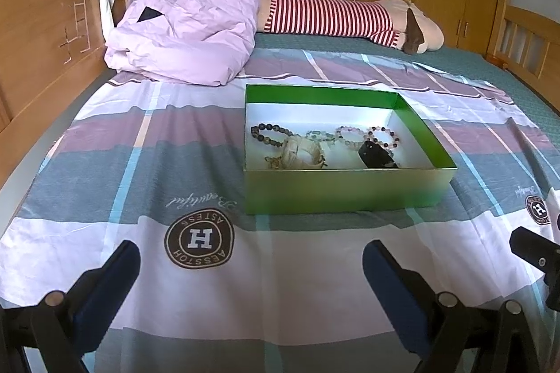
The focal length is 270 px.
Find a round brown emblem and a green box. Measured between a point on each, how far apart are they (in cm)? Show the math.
Round brown emblem: at (200, 239), depth ≈ 29.1 cm
Green box: at (273, 192), depth ≈ 29.2 cm
Difference across the image ≈ 9.7 cm
Depth difference = 29.2 - 29.1 = 0.1 cm
Straight-line distance = sqrt(difference across the image^2 + depth difference^2) = sqrt(9.7^2 + 0.1^2) = 9.7 cm
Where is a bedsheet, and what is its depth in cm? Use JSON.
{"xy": [273, 351], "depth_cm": 19.8}
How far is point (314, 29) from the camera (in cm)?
92.9
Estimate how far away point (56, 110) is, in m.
0.443
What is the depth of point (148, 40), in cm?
50.7
